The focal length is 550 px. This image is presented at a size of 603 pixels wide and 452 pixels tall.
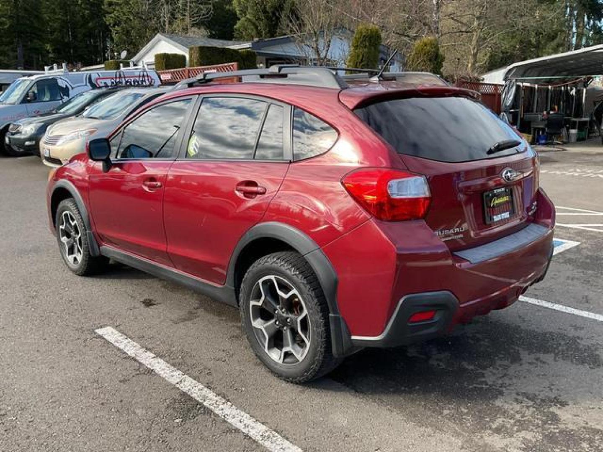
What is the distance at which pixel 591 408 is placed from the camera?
9.65ft

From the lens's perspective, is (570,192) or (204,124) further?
(570,192)

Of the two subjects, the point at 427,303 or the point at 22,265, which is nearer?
the point at 427,303

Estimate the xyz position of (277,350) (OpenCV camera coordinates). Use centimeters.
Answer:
(-14, 73, 327)

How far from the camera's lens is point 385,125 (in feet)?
9.57

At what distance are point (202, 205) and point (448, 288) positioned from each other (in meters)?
1.61

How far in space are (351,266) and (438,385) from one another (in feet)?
3.26

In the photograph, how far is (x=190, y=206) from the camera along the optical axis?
3568 mm

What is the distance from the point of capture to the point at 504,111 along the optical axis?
1823 centimetres

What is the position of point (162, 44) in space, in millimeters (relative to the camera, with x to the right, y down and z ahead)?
(-8352, -10864, 33156)

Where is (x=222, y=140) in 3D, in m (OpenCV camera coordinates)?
(-0.50, -0.55, 3.53)

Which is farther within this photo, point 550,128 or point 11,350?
point 550,128

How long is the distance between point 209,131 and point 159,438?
1916 mm

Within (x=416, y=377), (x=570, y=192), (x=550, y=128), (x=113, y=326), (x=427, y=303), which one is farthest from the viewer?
(x=550, y=128)

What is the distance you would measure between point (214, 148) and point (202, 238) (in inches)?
23.1

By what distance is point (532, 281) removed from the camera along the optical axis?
3.31 m

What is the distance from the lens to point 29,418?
9.29ft

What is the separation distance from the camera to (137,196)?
13.3 ft

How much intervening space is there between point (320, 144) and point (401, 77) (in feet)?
3.26

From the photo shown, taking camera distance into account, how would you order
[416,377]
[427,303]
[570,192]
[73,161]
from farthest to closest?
[570,192] → [73,161] → [416,377] → [427,303]

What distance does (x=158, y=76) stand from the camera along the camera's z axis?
644 inches

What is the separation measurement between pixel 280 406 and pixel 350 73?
252cm

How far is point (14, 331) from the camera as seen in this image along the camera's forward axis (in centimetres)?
387
